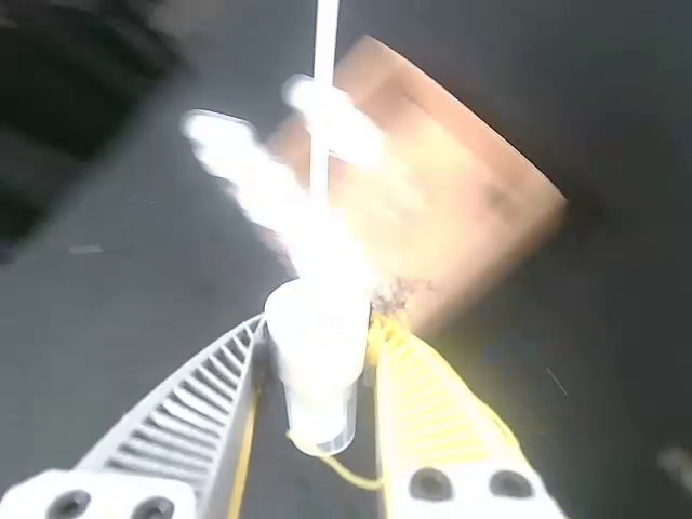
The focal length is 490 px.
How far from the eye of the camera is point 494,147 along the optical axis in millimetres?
365

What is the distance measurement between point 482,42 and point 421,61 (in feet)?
0.17

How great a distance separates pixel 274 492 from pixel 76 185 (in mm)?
416

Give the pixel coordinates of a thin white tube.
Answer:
(322, 65)

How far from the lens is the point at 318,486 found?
1.170ft

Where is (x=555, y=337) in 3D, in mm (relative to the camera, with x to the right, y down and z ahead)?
(144, 55, 323)

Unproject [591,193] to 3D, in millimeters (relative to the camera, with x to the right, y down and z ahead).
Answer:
(176, -42, 339)

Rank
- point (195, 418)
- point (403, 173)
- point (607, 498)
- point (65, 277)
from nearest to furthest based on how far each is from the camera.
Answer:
1. point (195, 418)
2. point (607, 498)
3. point (403, 173)
4. point (65, 277)

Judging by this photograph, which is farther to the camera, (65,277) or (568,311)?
(65,277)

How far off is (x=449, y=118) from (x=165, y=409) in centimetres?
34.6

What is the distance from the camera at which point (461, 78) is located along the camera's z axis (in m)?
0.40

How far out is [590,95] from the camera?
356 millimetres

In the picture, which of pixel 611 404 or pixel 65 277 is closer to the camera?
pixel 611 404

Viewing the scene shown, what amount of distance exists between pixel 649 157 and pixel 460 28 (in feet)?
0.59

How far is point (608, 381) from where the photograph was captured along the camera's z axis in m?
0.30

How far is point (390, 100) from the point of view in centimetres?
41.9

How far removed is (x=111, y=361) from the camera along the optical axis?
45.9 cm

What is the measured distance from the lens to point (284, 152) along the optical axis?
457 mm
